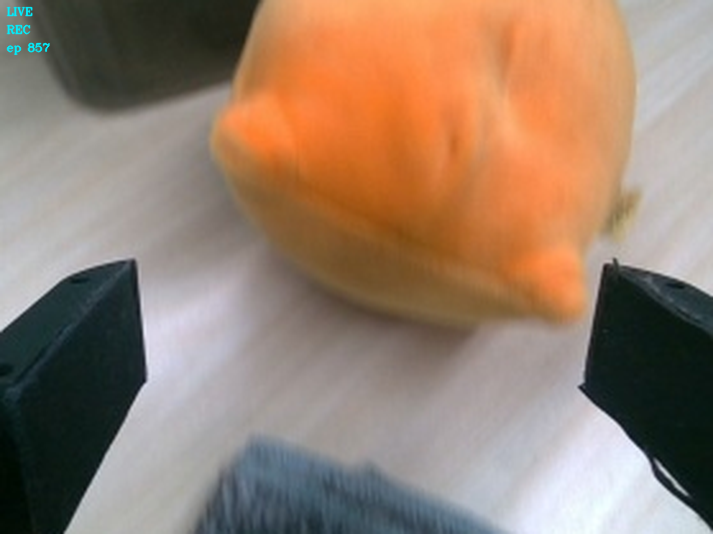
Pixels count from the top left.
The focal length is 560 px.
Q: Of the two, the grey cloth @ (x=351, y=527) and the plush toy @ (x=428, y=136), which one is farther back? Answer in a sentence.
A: It's the grey cloth.
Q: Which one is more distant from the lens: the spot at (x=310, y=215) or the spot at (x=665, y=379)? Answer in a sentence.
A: The spot at (x=310, y=215), it's more distant.
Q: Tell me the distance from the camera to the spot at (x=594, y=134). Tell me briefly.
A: Roughly 0.156 m.
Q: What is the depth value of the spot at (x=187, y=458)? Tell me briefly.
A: Maybe 0.169 m.
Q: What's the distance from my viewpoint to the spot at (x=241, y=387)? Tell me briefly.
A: Looks like 0.183 m.
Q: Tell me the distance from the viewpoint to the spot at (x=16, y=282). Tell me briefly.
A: Estimated at 0.191 m.
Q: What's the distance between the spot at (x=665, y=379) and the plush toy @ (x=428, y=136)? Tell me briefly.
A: 0.074 m
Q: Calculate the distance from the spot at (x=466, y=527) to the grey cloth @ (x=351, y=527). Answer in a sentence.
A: That's roughly 0.035 m.
